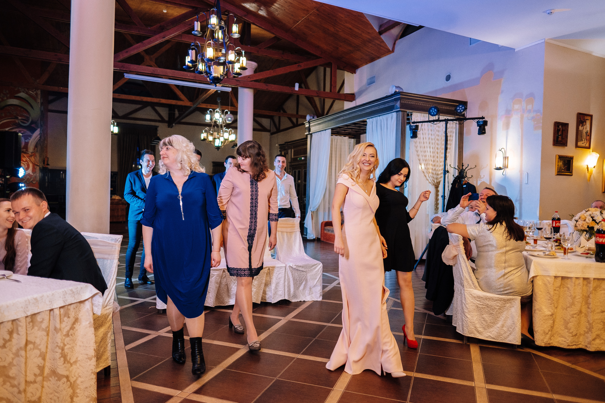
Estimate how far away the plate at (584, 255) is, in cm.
374.0
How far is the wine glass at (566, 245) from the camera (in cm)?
352.5
